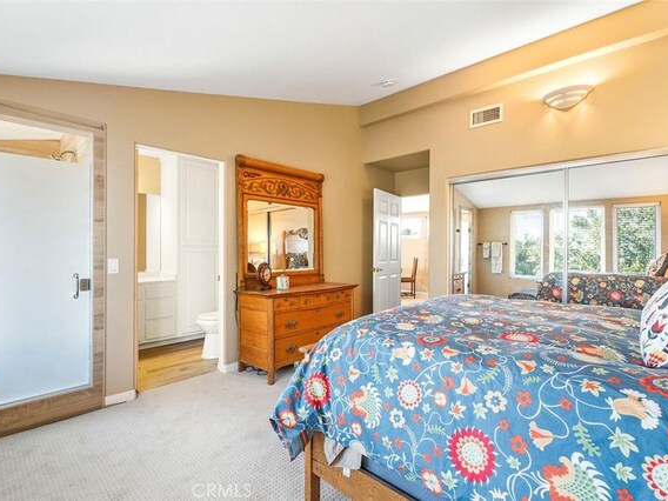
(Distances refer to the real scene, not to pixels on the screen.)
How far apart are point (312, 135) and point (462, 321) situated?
10.7 feet

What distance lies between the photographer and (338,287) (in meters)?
3.85

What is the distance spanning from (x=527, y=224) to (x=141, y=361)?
4.38 m

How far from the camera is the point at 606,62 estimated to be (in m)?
2.94

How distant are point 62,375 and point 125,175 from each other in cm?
159

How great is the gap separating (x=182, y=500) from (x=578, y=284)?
11.3 feet

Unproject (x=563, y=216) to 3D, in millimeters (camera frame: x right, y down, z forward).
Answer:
(2181, -318, 3241)

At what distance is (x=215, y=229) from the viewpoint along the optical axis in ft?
16.2

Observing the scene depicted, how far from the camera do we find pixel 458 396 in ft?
3.72

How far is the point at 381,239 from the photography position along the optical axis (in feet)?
16.0

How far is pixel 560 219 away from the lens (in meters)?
3.28

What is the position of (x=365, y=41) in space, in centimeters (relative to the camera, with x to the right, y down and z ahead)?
(25, -164, 273)

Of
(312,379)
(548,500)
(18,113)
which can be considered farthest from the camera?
(18,113)

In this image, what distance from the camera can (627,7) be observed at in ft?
8.76

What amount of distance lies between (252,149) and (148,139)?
1.03 meters

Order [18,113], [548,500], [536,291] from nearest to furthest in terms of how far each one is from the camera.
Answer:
[548,500]
[18,113]
[536,291]

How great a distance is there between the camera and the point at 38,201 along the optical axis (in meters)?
2.50

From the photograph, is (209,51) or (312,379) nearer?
(312,379)

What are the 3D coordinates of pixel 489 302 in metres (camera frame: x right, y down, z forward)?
(1.01, 0.34, 2.22)

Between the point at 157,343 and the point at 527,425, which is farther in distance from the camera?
the point at 157,343

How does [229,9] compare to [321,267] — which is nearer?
[229,9]

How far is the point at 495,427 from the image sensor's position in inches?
41.2

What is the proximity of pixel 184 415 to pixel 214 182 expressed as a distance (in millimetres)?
3221
